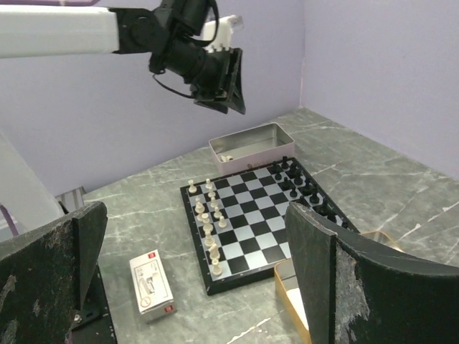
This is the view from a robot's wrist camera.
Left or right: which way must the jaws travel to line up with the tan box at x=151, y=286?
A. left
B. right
A
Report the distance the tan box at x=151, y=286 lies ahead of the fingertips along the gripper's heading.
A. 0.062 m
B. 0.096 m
B
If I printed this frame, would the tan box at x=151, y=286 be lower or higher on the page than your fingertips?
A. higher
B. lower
B
